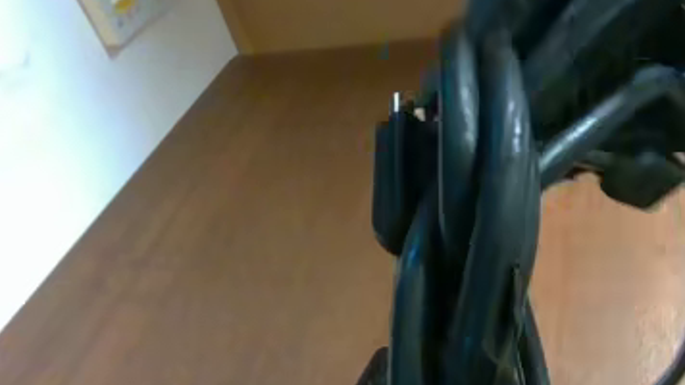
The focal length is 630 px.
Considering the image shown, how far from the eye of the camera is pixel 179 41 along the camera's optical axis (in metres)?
0.903

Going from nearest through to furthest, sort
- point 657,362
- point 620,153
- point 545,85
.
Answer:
point 545,85
point 620,153
point 657,362

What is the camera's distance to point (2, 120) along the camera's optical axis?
0.663 meters

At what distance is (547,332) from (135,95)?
591 millimetres

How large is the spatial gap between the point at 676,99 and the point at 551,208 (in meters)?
0.453

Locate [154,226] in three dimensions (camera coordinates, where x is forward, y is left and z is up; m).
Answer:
(0.727, 0.200, -0.036)

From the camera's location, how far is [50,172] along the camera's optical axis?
0.712 metres

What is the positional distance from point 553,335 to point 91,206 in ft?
1.769

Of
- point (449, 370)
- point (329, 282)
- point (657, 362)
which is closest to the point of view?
point (449, 370)

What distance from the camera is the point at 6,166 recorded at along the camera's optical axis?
2.190 ft

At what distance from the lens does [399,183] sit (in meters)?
0.099

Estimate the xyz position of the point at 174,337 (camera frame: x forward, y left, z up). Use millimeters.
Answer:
(588, 144, -127)

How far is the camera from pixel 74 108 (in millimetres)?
741

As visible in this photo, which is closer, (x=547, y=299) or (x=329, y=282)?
(x=547, y=299)

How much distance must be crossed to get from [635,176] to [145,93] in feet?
2.554

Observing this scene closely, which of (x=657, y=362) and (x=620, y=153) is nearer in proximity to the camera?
(x=620, y=153)

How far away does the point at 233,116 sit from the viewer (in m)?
0.872

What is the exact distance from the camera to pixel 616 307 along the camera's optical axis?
46.3 centimetres

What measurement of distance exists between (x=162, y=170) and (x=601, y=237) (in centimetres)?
53.4

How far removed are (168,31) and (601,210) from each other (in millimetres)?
623

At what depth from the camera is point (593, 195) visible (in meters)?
0.562

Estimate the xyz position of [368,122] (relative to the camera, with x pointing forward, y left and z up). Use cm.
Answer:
(77.2, -3.4, 8.6)

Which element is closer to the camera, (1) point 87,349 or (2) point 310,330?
(2) point 310,330
